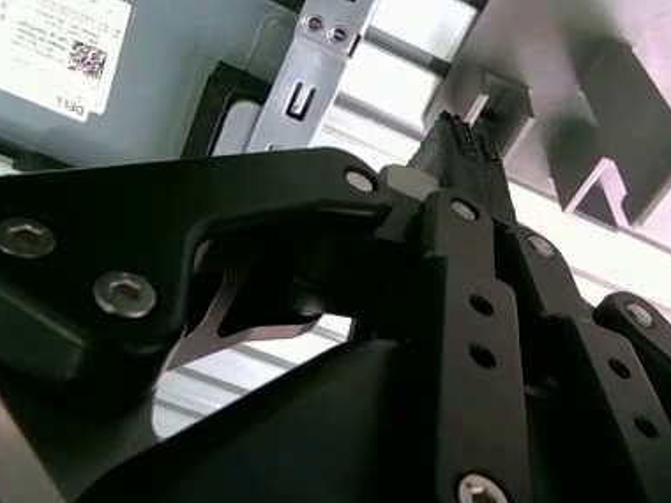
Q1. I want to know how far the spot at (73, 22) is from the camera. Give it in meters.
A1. 0.203 m

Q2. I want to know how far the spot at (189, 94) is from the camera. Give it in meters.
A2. 0.211 m

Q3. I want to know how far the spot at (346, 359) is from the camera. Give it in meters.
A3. 0.085 m

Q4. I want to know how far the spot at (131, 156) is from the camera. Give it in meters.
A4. 0.226 m

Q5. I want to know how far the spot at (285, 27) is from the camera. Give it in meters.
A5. 0.195 m

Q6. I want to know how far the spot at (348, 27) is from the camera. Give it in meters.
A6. 0.179 m

